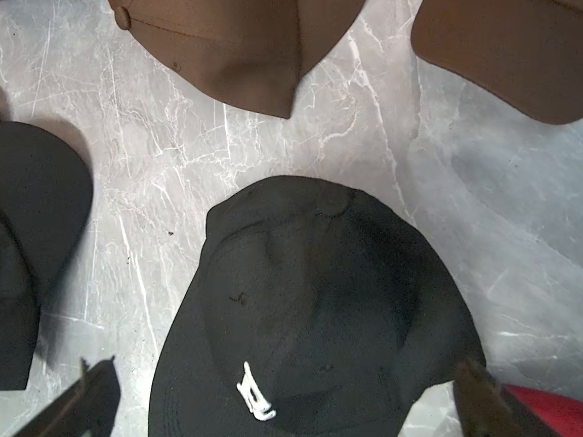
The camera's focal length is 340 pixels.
Which sideways direction, as seen in the image, moves the gripper away from the black cap at 324,321?
=> left
Assess: does a 30 mm forward motion of the gripper take the fingertips past the black cap at 324,321? (Y/N)
=> N
